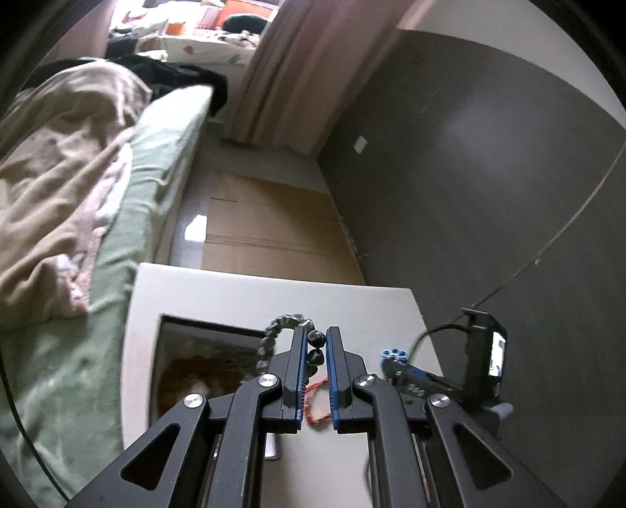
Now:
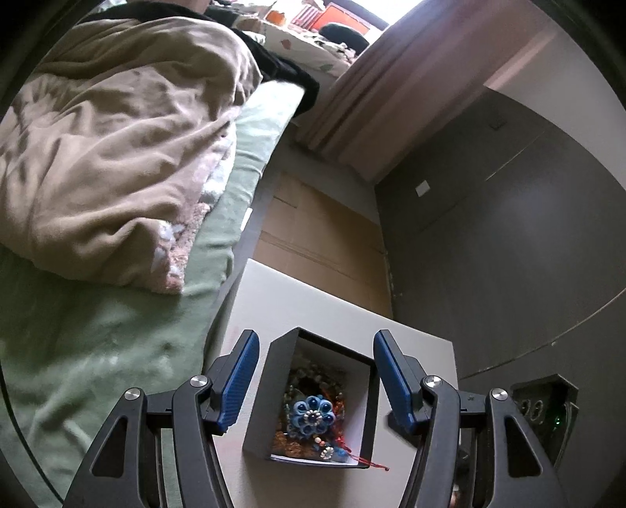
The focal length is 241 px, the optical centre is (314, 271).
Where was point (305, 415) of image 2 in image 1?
hidden
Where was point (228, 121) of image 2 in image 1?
[117, 146]
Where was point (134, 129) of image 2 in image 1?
[33, 188]
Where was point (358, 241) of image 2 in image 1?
[309, 215]
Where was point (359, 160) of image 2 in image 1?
[292, 137]
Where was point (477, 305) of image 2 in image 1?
[443, 243]
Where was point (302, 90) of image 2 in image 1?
[210, 88]
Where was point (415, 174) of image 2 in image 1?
[351, 133]
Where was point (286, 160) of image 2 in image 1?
[219, 159]
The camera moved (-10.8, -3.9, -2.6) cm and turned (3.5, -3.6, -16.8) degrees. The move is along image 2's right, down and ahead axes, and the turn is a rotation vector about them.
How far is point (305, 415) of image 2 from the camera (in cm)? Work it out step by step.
Same point in image 1: hidden, so can't triangulate
Estimated depth: about 18.4 cm
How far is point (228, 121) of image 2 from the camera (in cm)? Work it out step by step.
Same point in image 1: (117, 146)
Lens distortion: too large to triangulate
Estimated depth: about 34.0 cm
